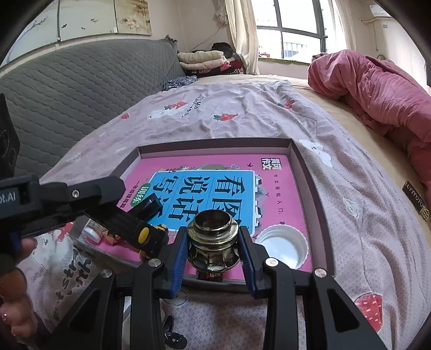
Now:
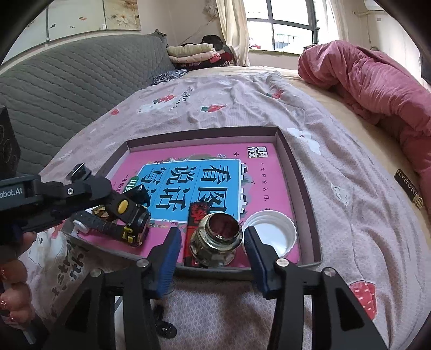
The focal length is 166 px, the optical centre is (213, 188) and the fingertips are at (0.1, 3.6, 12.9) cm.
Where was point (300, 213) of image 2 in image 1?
[313, 228]
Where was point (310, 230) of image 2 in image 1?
[324, 244]
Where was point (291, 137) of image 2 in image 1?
[304, 149]
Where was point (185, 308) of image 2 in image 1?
[196, 319]
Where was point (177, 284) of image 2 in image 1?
[189, 296]
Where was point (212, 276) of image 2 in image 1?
[224, 289]
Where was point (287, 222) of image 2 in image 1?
[298, 236]
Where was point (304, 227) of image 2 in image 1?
[318, 241]
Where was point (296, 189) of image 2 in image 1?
[310, 203]
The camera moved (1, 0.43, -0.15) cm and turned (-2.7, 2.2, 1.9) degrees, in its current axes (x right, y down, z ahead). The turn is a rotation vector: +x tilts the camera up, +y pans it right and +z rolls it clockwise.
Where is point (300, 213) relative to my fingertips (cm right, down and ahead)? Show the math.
Same point in image 1: (313, 228)
Lens distortion: too large to triangulate
Depth ≈ 15.2 cm
Right of the camera ≈ 8.8 cm
Down from the camera ≈ 2.6 cm
From the fingertips = (right, down, depth) − fingertips = (8.8, 2.6, 15.2) − (0.1, 3.6, 12.9) = (8.7, -1.0, 2.3) cm
Would closing now pinch that exact spot? no
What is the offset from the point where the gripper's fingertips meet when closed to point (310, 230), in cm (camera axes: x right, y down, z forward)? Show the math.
Same point in image 1: (324, 244)
Lens distortion: too large to triangulate
Depth ≈ 12.6 cm
Right of the camera ≈ 8.6 cm
Down from the camera ≈ 3.7 cm
From the fingertips = (right, down, depth) − fingertips = (8.6, 3.7, 12.6) − (0.1, 3.6, 12.9) = (8.5, 0.1, -0.3) cm
Would closing now pinch that exact spot? no
